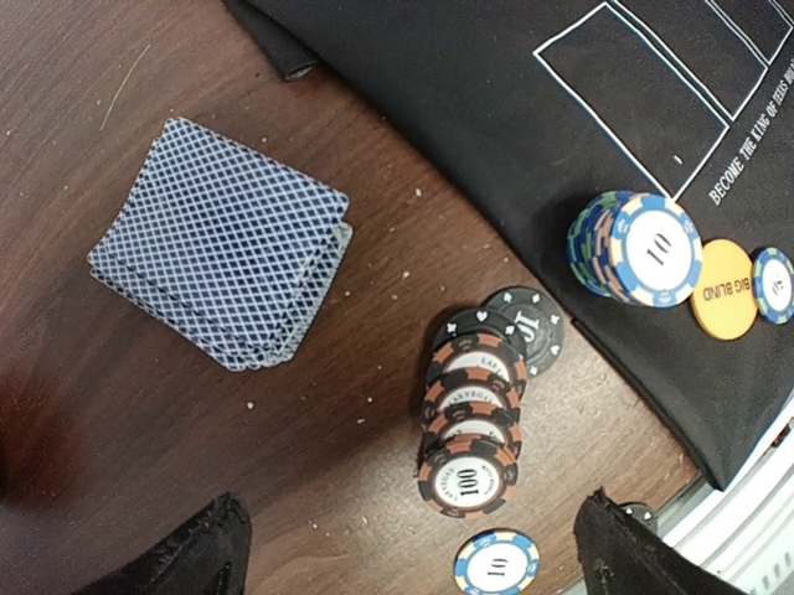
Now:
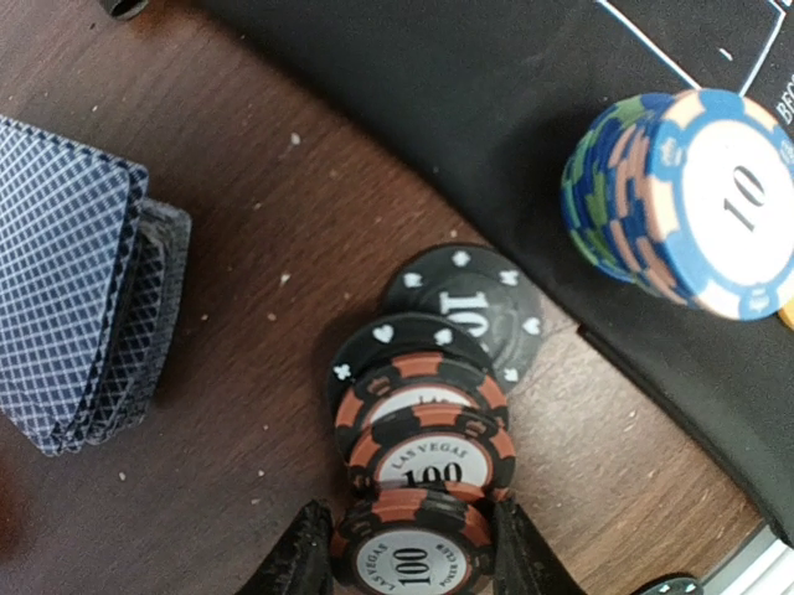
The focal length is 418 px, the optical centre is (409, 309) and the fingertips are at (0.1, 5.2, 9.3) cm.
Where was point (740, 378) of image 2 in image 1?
[669, 356]
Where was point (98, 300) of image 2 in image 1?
[297, 269]
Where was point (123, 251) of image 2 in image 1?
[323, 242]
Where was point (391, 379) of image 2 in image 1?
[472, 343]
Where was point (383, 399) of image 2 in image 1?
[464, 353]
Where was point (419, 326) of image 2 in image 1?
[500, 320]
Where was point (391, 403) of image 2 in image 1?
[467, 358]
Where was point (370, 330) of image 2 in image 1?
[475, 311]
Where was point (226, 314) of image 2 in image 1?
[364, 292]
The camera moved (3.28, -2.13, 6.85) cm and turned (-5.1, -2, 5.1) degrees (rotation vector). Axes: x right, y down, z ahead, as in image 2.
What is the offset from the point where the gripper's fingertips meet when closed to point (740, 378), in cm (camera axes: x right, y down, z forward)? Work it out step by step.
Match in image 1: (669, 356)
Lens distortion: too large to triangulate
Depth ~ 8.8 cm
Right of the camera ~ 8.9 cm
Down from the camera ~ 1.9 cm
Offset = (right, down, depth) - fingertips = (8.9, 1.9, 8.8) - (0.1, 5.2, 9.3) = (8.8, -3.3, -0.5) cm
Between the fingers? no
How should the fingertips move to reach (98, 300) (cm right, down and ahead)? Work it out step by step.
Match in image 1: (297, 269)
Lens distortion: too large to triangulate
Depth ~ 7.4 cm
Right of the camera ~ -6.8 cm
Down from the camera ~ -0.2 cm
Offset = (right, down, depth) - fingertips = (-6.8, -0.2, 7.4) - (0.1, 5.2, 9.3) = (-6.9, -5.4, -1.9) cm
Between the fingers? no
